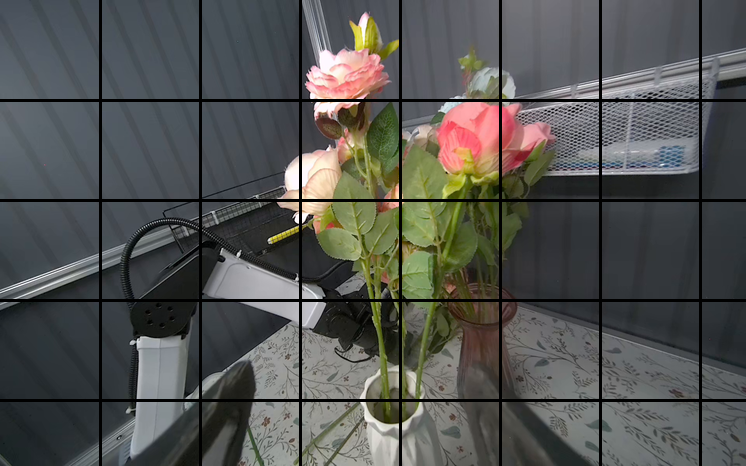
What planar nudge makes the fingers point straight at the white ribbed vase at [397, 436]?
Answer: Right by 3.9 centimeters; down by 19.9 centimeters.
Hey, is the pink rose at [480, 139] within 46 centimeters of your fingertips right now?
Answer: Yes.
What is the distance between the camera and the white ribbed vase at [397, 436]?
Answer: 25.5 centimeters.
